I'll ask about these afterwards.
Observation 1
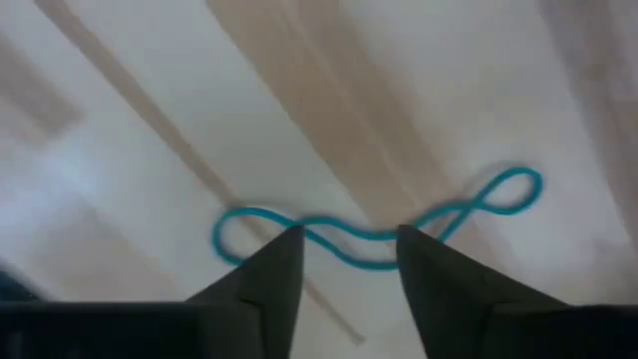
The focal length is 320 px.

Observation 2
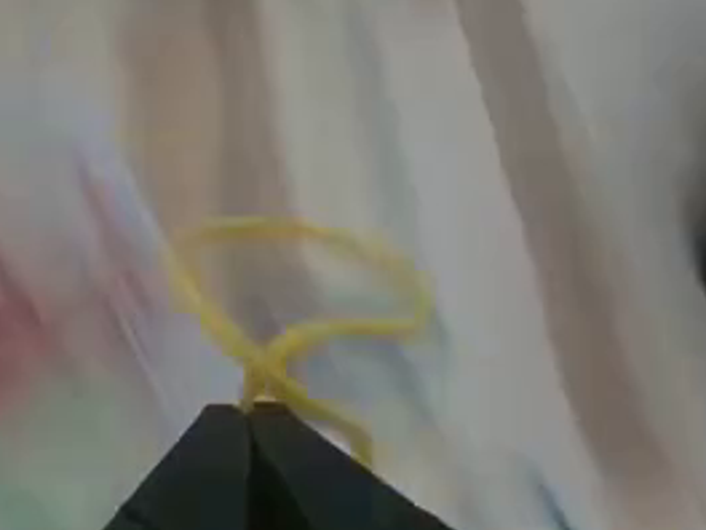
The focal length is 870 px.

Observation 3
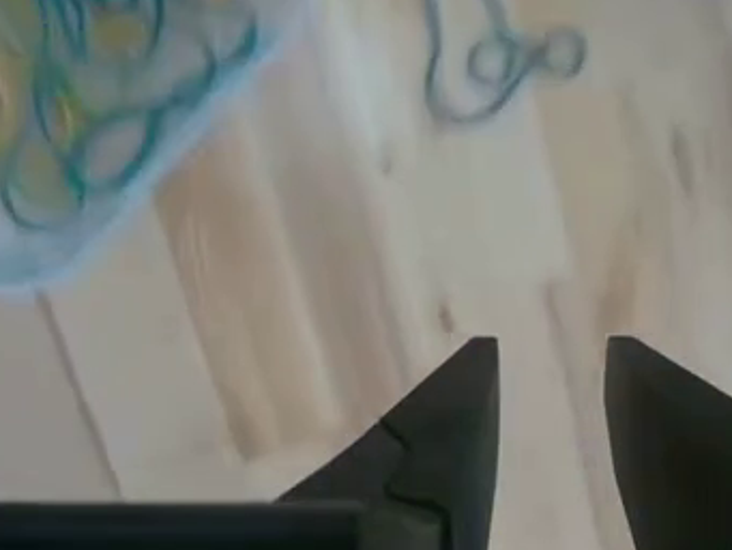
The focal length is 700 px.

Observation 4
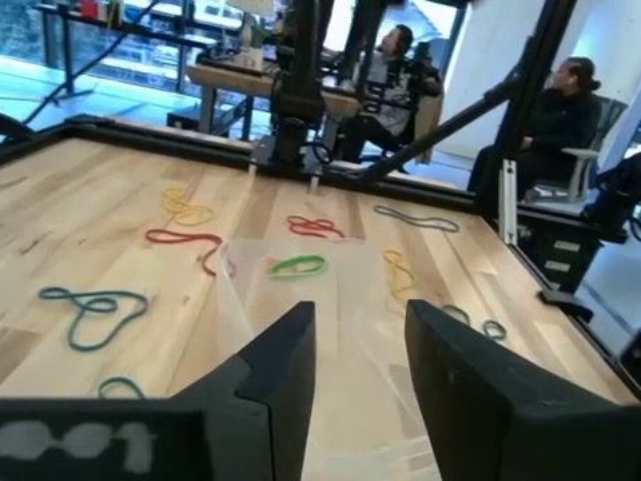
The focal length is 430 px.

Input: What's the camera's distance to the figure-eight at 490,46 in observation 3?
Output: 31.3cm
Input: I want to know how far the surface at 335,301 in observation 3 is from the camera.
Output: 30.5cm
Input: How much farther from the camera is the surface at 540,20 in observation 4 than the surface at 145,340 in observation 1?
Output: 61.7cm
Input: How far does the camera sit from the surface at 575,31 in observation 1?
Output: 11.5cm
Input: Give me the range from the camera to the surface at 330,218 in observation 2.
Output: 38.4cm
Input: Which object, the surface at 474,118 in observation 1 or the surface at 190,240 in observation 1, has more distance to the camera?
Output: the surface at 190,240 in observation 1
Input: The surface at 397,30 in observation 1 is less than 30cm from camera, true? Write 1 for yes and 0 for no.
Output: 1
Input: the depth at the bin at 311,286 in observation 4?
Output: 45.0cm
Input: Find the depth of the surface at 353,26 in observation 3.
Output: 29.4cm
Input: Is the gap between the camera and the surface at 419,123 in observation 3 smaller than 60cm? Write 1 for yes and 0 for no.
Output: 1
